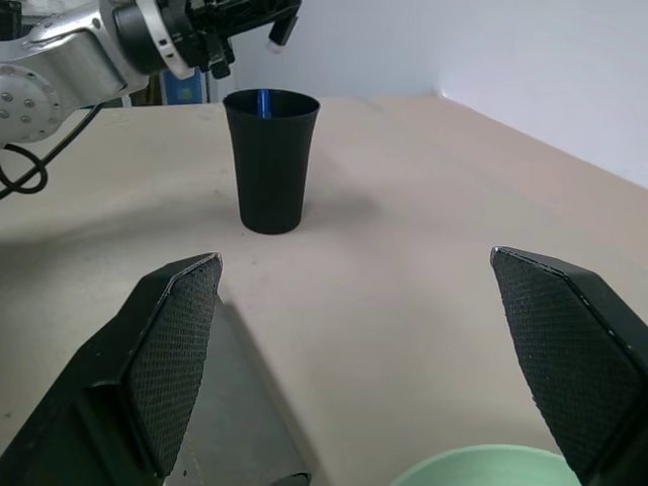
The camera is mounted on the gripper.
The estimated distance from the point at (x=67, y=77) to the blue-capped marker at pixel (x=262, y=102) is 0.151 meters.
The depth of the point at (x=67, y=77) is 0.266 meters.
The 3D distance between the point at (x=235, y=241) and the point at (x=285, y=329) comes to 0.115 meters.
By my estimate, the blue-capped marker at pixel (x=262, y=102) is 0.360 meters from the camera.
